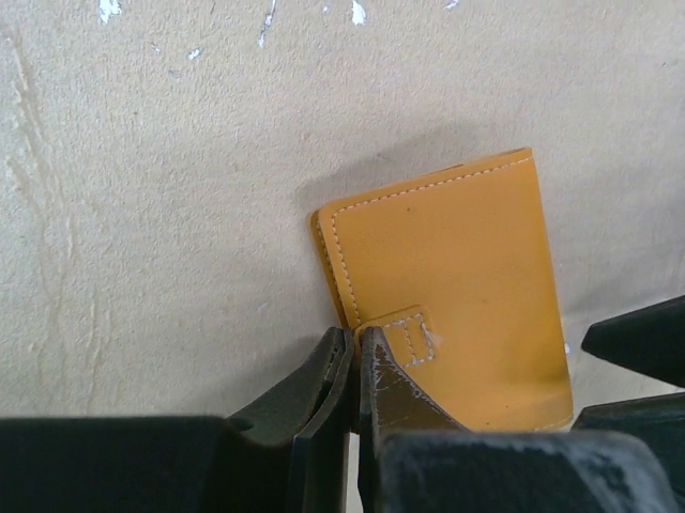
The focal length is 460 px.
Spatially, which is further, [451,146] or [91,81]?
[451,146]

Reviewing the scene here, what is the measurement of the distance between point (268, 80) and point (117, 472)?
12.9 centimetres

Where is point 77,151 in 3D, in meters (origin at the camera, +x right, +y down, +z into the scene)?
(-0.070, -0.028, 0.128)

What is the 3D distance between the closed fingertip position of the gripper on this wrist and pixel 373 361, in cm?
4.1

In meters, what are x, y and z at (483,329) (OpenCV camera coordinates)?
(0.048, 0.025, 0.153)

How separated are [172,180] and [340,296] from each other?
6.1 cm

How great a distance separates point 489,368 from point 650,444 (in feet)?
0.17

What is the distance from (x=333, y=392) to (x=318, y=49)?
0.11 meters

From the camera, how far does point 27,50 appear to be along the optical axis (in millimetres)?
121

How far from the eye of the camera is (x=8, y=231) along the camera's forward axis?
0.12m

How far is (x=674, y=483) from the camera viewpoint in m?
0.12

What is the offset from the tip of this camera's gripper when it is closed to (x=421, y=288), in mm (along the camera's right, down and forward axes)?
(21, -16, 1)

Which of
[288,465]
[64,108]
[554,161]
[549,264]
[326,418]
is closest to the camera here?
[288,465]

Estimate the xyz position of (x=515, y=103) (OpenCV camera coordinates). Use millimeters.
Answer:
(67, -60, 173)

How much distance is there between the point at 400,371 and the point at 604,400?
0.17 meters

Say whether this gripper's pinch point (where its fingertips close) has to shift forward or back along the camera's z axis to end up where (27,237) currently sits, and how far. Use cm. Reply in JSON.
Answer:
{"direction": "back", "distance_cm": 2.1}

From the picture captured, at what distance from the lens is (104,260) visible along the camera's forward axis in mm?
134

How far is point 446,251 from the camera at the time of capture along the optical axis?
0.481 ft

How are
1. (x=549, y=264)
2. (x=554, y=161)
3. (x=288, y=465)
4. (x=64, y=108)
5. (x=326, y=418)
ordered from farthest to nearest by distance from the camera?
1. (x=554, y=161)
2. (x=549, y=264)
3. (x=64, y=108)
4. (x=326, y=418)
5. (x=288, y=465)

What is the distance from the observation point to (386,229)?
14.4cm

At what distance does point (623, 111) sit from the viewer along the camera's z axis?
7.64 inches

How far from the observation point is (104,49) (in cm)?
12.7

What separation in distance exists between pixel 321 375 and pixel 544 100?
5.75 inches

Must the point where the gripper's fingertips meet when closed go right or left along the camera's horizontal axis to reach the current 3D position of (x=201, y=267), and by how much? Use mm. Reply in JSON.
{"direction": "left", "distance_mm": 47}

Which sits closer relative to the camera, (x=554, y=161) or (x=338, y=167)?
(x=338, y=167)

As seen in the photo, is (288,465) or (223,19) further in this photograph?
(223,19)

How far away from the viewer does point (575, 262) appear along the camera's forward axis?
0.644 ft
